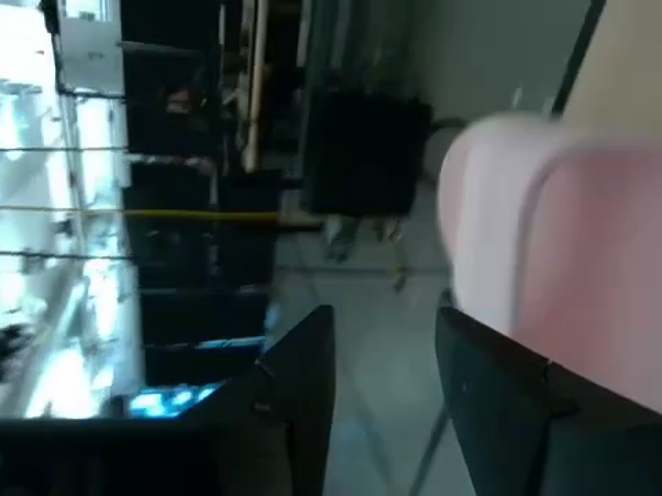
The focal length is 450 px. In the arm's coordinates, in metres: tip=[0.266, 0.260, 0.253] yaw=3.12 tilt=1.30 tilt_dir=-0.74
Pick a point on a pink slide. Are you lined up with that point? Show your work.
Pink slide: pixel (618, 262)
Going straight down, the gripper lands at: (649, 345)
Error right in the picture ≈ 0.002 m
Error up in the picture ≈ 0.026 m
Picture right, in the arm's axes = (cos(yaw), sin(yaw)) = (cos(3.12), sin(3.12)) = (-1.000, 0.022)
Picture up, in the arm's axes = (-sin(yaw), cos(yaw)) = (-0.022, -1.000)
Move = error right × picture right + error up × picture up = 0.002 × (-1.000, 0.022) + 0.026 × (-0.022, -1.000) = (-0.003, -0.026) m
Target = tip + move = (0.266, 0.260) + (-0.003, -0.026) = (0.263, 0.234) m
Length of the move = √((-0.003)² + (-0.026)²) = 0.026 m
Lined up (within 0.02 m)? 0.026 ≥ 0.02, so no
